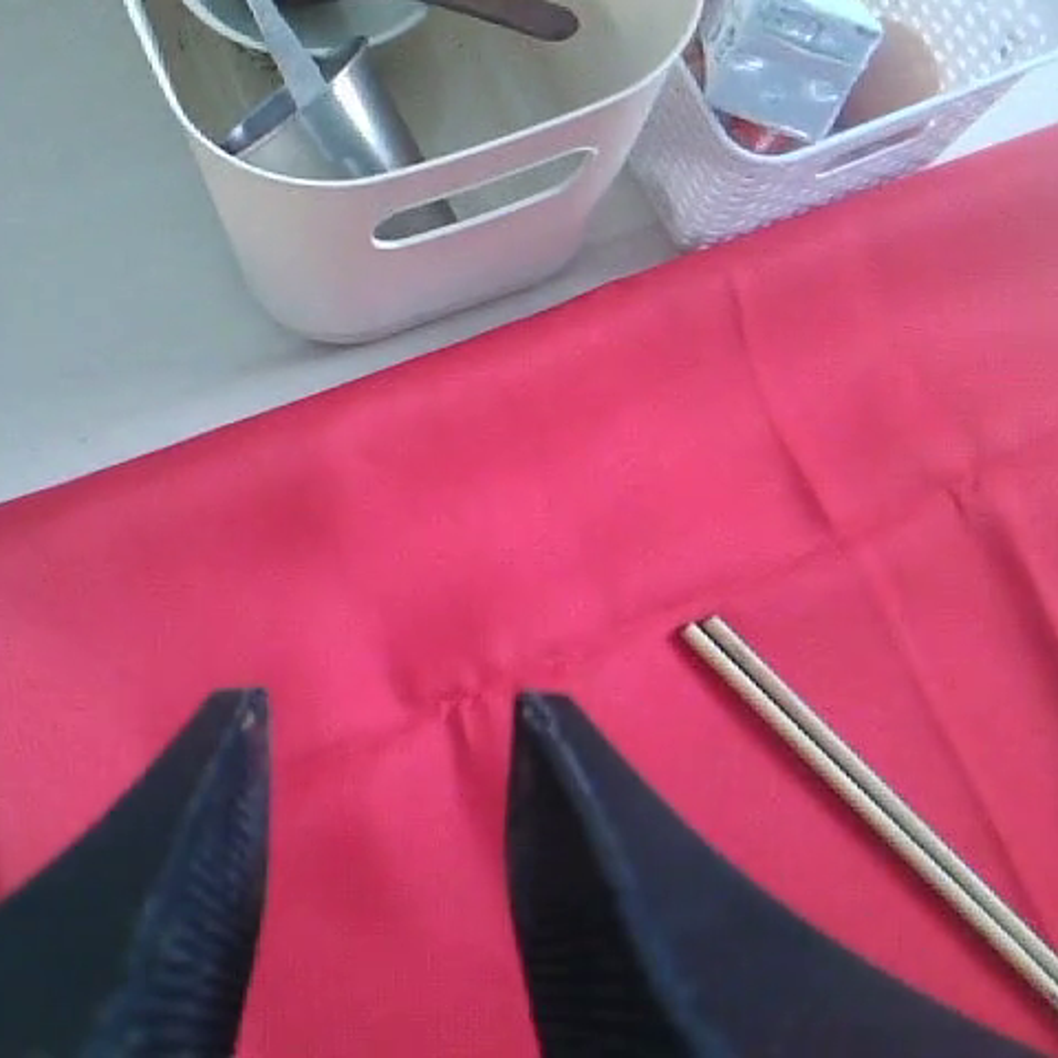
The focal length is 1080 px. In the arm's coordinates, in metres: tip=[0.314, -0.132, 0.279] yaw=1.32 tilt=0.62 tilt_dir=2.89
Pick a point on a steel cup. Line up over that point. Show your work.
Steel cup: at (351, 113)
Where the gripper would land: (388, 767)
Gap right in the picture ≈ -0.014 m
Gap up in the picture ≈ 0.233 m
Picture right, in the arm's axes = (cos(yaw), sin(yaw)) = (cos(1.32), sin(1.32)) = (0.248, 0.969)
Picture up, in the arm's axes = (-sin(yaw), cos(yaw)) = (-0.969, 0.248)
Move = gap right × picture right + gap up × picture up = -0.014 × (0.248, 0.969) + 0.233 × (-0.969, 0.248) = (-0.229, 0.044) m
Goal = tip + move = (0.314, -0.132) + (-0.229, 0.044) = (0.085, -0.088) m
Distance to move = √((-0.229)² + 0.044²) = 0.233 m
Lined up before moving (within 0.02 m)? 0.233 ≥ 0.02, so no
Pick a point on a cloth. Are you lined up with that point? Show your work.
Cloth: at (459, 554)
Where the gripper would land: (388, 767)
Gap right in the picture ≈ 0.029 m
Gap up in the picture ≈ 0.082 m
Picture right, in the arm's axes = (cos(yaw), sin(yaw)) = (cos(1.32), sin(1.32)) = (0.248, 0.969)
Picture up, in the arm's axes = (-sin(yaw), cos(yaw)) = (-0.969, 0.248)
Move = gap right × picture right + gap up × picture up = 0.029 × (0.248, 0.969) + 0.082 × (-0.969, 0.248) = (-0.072, 0.048) m
Goal = tip + move = (0.314, -0.132) + (-0.072, 0.048) = (0.242, -0.084) m
Distance to move = √((-0.072)² + 0.048²) = 0.087 m
Lined up (within 0.02 m)? 0.087 ≥ 0.02, so no
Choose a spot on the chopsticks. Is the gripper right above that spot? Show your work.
Chopsticks: at (878, 818)
Where the gripper would land: (388, 767)
Gap right in the picture ≈ 0.180 m
Gap up in the picture ≈ -0.016 m
Picture right, in the arm's axes = (cos(yaw), sin(yaw)) = (cos(1.32), sin(1.32)) = (0.248, 0.969)
Picture up, in the arm's axes = (-sin(yaw), cos(yaw)) = (-0.969, 0.248)
Move = gap right × picture right + gap up × picture up = 0.180 × (0.248, 0.969) + (-0.016) × (-0.969, 0.248) = (0.060, 0.170) m
Goal = tip + move = (0.314, -0.132) + (0.060, 0.170) = (0.374, 0.038) m
Distance to move = √(0.060² + 0.170²) = 0.180 m
Lined up (within 0.02 m)? 0.180 ≥ 0.02, so no
